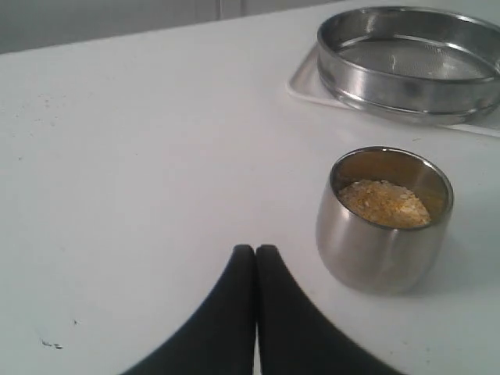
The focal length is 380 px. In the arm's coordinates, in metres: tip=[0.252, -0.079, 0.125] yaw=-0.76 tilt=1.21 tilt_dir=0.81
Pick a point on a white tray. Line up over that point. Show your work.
White tray: at (305, 86)
Where the gripper would land: below the picture
Gap right in the picture ≈ 0.063 m
Gap up in the picture ≈ 0.333 m
Picture right, in the arm's axes = (cos(yaw), sin(yaw)) = (cos(-0.76), sin(-0.76)) = (0.725, -0.689)
Picture up, in the arm's axes = (-sin(yaw), cos(yaw)) = (0.689, 0.725)
Move = gap right × picture right + gap up × picture up = 0.063 × (0.725, -0.689) + 0.333 × (0.689, 0.725) = (0.275, 0.198) m
Goal = tip + move = (0.252, -0.079) + (0.275, 0.198) = (0.527, 0.119) m
Distance to move = √(0.275² + 0.198²) = 0.339 m
Lined up to begin with (within 0.02 m)? 0.339 ≥ 0.02, so no
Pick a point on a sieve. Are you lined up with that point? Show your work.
Sieve: at (420, 66)
Where the gripper would land: below the picture
Gap right in the picture ≈ 0.202 m
Gap up in the picture ≈ 0.361 m
Picture right, in the arm's axes = (cos(yaw), sin(yaw)) = (cos(-0.76), sin(-0.76)) = (0.725, -0.689)
Picture up, in the arm's axes = (-sin(yaw), cos(yaw)) = (0.689, 0.725)
Move = gap right × picture right + gap up × picture up = 0.202 × (0.725, -0.689) + 0.361 × (0.689, 0.725) = (0.395, 0.123) m
Goal = tip + move = (0.252, -0.079) + (0.395, 0.123) = (0.647, 0.044) m
Distance to move = √(0.395² + 0.123²) = 0.414 m
Lined up (within 0.02 m)? 0.414 ≥ 0.02, so no
